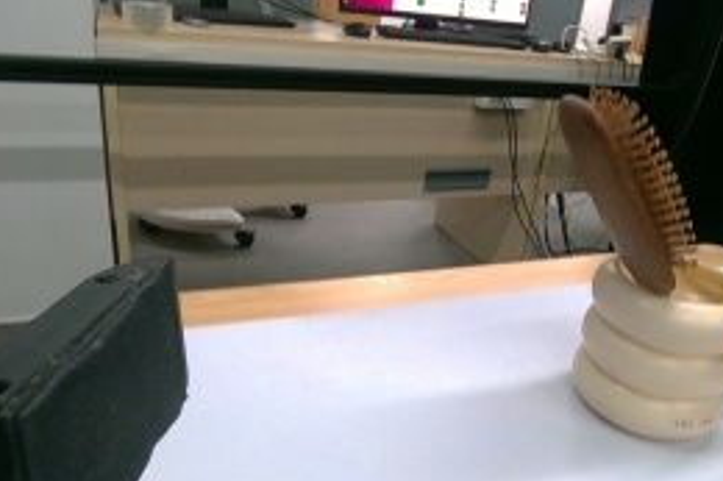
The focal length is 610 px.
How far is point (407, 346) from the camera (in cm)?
46.6
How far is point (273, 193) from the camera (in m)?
1.565
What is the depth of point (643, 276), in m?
0.362
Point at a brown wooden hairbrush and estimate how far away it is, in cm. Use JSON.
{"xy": [621, 157], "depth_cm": 32.2}
